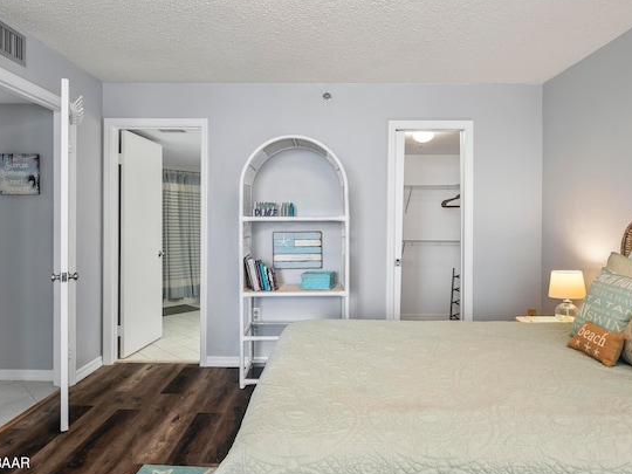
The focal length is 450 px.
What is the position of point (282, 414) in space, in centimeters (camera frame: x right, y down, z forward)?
(-11, 56, 141)

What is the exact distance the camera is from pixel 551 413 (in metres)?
1.42

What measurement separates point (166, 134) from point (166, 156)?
5.33 feet

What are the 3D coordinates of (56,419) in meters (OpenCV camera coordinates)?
(-1.65, 1.16, 2.83)

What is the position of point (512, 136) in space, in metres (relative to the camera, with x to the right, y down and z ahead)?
(1.73, -0.89, 3.97)

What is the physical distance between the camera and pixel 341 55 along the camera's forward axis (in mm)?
3269

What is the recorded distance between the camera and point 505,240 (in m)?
3.99

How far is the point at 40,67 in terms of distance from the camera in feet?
10.1

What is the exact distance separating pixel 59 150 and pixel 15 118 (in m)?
0.58

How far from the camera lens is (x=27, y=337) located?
3605mm

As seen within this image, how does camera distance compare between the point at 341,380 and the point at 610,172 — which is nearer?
the point at 341,380

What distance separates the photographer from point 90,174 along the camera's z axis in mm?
3741

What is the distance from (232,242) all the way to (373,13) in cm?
218

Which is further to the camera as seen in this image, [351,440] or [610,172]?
[610,172]

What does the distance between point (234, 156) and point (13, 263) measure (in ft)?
6.57

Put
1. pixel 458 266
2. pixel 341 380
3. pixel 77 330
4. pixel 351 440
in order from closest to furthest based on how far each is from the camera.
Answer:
pixel 351 440, pixel 341 380, pixel 77 330, pixel 458 266

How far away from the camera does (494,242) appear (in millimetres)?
3992

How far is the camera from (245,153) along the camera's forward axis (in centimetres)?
394

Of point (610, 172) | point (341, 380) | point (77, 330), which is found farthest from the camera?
point (77, 330)

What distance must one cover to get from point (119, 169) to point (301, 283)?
78.1 inches

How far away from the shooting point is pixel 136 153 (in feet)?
14.0

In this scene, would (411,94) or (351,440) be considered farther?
(411,94)

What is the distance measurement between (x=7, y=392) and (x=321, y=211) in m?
2.80
